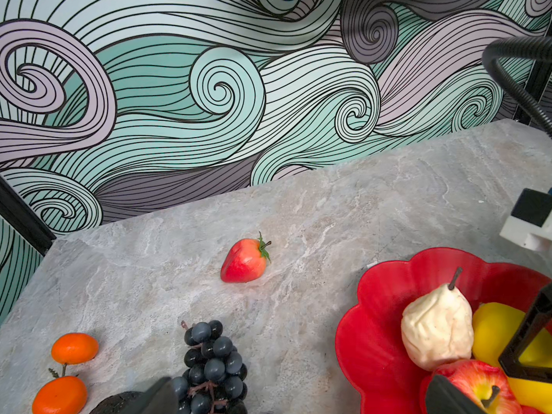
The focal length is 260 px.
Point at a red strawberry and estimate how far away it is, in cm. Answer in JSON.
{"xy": [245, 262], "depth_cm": 36.3}
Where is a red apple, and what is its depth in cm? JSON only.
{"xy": [479, 379], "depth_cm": 20.3}
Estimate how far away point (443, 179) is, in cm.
52.0
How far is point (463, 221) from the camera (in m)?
0.43
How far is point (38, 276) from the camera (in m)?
0.46
